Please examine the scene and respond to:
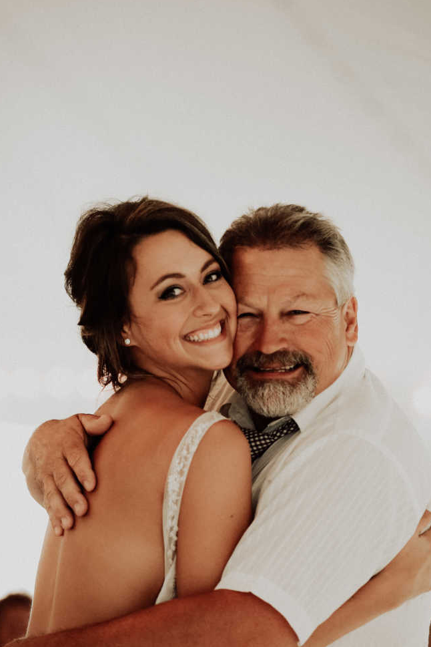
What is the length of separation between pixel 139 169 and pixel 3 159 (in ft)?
2.72

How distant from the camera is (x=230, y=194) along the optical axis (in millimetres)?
5729

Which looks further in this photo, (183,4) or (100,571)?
(183,4)

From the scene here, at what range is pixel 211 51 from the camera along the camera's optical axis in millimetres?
4930

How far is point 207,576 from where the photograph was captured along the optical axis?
1.57m

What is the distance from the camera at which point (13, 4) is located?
15.4 ft

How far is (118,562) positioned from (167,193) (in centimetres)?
432

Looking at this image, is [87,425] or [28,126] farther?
[28,126]

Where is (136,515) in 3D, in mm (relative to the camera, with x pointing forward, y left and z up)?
(1633, 146, -354)

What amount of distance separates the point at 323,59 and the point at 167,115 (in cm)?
95

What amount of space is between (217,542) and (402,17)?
393 cm

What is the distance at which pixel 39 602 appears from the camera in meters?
1.81

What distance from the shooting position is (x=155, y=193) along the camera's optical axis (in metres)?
5.76

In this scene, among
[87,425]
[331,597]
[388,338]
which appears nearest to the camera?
[331,597]

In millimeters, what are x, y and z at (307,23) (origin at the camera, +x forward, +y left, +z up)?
(4863, -502, 1627)

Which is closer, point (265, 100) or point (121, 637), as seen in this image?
point (121, 637)

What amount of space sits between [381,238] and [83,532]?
14.2 feet

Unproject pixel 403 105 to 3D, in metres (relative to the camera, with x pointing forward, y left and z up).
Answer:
(5.03, -1.06, 1.23)

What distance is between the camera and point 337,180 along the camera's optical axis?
17.8 ft

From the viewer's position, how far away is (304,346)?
198cm

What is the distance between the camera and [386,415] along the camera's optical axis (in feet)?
5.70

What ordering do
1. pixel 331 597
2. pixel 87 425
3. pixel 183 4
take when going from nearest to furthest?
pixel 331 597 < pixel 87 425 < pixel 183 4

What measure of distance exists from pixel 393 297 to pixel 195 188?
156 cm
